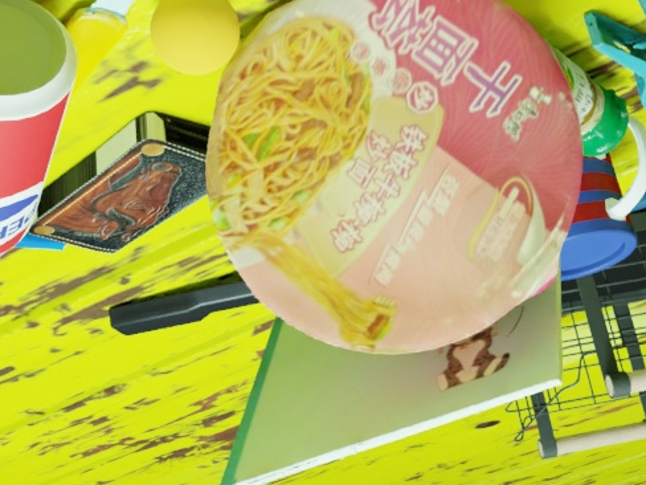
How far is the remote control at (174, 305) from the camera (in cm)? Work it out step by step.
Edge pixels: (110, 324), (248, 289)
Physical span parallel to the image plane ≈ 10.2 cm
Span in the image = √((248 - 110)² + (324 - 289)²) = 142 px
Focal length ≈ 1210 px
Depth = focal length · physical span / span in the image = 1210 · 10.2 / 142 = 86.9 cm
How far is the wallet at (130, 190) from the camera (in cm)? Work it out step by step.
Edge pixels: (53, 241), (205, 126)
Physical span parallel to the image plane ≈ 10.9 cm
Span in the image = √((205 - 53)² + (241 - 126)²) = 191 px
Depth = focal length · physical span / span in the image = 1210 · 10.9 / 191 = 69.1 cm
